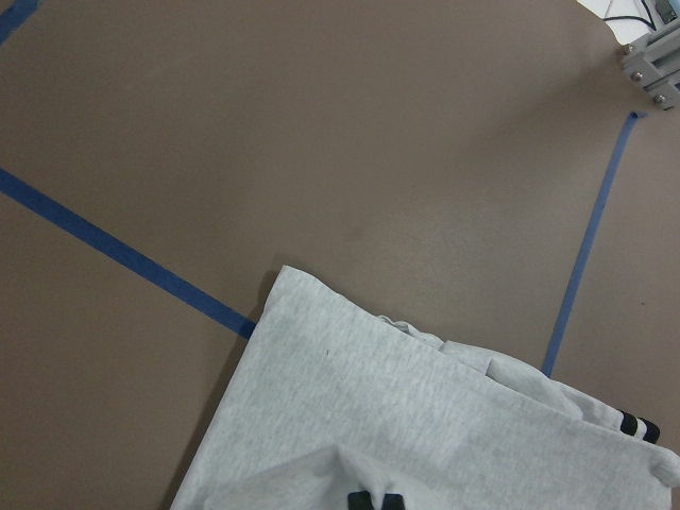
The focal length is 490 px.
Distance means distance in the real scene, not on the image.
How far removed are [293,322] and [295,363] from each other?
0.023 metres

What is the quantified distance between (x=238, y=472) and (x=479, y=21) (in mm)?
371

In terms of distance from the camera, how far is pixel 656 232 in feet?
1.416

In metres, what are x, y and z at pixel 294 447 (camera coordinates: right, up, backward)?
(-0.025, -0.105, -0.274)

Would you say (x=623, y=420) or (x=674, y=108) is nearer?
(x=623, y=420)

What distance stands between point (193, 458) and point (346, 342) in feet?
0.337

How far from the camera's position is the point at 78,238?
0.255 metres

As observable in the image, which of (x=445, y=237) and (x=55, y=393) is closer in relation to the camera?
(x=55, y=393)

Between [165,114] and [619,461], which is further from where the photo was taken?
[619,461]

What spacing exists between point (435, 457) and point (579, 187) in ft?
0.818

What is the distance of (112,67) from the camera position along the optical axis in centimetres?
27.8

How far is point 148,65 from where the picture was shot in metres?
0.286

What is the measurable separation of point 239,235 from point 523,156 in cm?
23.3

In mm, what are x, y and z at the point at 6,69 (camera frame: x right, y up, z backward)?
(-175, 99, -257)

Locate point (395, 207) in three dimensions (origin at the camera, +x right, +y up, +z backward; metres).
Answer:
(0.037, 0.034, -0.333)

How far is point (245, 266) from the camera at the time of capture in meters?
0.287

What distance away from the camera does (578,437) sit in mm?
337

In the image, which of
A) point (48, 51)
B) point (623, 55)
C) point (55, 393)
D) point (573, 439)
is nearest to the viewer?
point (55, 393)

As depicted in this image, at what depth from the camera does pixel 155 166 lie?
0.278 metres

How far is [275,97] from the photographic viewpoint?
314mm

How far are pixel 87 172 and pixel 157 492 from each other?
0.170 metres

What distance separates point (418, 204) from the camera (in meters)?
0.340

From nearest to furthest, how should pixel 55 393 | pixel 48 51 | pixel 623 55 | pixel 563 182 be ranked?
1. pixel 55 393
2. pixel 48 51
3. pixel 563 182
4. pixel 623 55
